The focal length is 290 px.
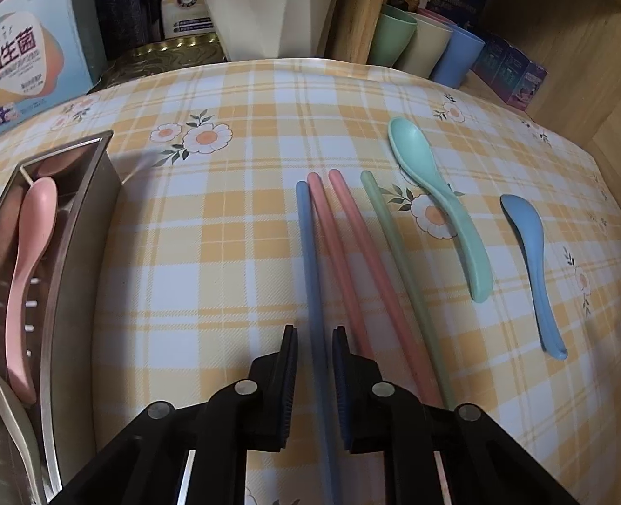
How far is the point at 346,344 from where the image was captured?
0.106m

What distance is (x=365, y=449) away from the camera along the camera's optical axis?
0.201ft

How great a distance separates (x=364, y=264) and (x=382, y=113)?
0.165 m

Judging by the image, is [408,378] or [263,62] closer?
[408,378]

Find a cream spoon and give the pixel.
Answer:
(20, 431)

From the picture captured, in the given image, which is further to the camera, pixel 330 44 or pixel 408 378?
pixel 330 44

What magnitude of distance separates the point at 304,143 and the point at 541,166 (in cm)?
30.2

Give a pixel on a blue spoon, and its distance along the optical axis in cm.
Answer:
(534, 258), 16.7 cm

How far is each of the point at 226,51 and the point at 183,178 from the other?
219 mm

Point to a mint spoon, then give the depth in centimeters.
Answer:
(441,202), 17.0 centimeters

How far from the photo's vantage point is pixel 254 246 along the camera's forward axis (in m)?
0.153

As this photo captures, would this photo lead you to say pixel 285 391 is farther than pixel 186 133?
No

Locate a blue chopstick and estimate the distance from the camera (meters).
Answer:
(311, 277), 0.148 meters

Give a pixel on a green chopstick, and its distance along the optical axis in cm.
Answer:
(404, 268), 15.6 cm

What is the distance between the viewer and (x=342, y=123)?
8.71 inches

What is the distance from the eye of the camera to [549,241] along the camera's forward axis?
19.4 centimetres

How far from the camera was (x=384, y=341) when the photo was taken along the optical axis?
0.135 metres

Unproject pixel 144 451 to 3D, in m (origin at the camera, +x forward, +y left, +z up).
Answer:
(0.048, 0.041, -0.048)

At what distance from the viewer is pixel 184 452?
0.061m

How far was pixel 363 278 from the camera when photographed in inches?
5.92

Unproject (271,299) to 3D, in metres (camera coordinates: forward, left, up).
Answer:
(0.139, 0.019, -0.023)

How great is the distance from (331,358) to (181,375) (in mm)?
71

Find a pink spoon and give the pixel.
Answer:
(29, 268)
